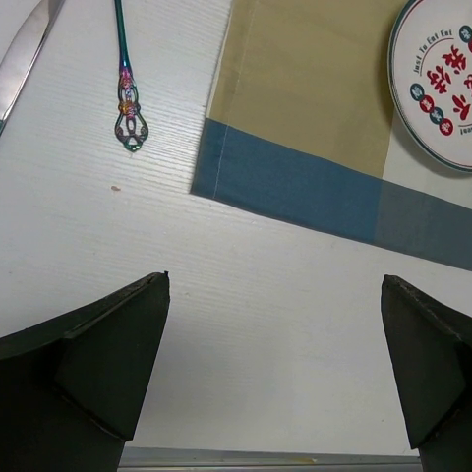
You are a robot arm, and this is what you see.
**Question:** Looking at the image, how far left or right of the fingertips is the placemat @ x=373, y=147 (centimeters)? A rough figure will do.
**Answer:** About 9cm right, I think.

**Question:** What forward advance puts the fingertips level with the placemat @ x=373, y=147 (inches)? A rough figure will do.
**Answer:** Around 9in to go.

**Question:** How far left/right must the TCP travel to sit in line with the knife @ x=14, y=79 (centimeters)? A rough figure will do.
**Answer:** It's 20cm left.

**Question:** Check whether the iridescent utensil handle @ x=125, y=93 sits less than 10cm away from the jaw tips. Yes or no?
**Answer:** No.

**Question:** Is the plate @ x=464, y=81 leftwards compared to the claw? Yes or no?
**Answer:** No.

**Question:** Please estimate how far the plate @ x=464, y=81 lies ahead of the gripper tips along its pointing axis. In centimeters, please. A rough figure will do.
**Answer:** About 32cm along the axis.

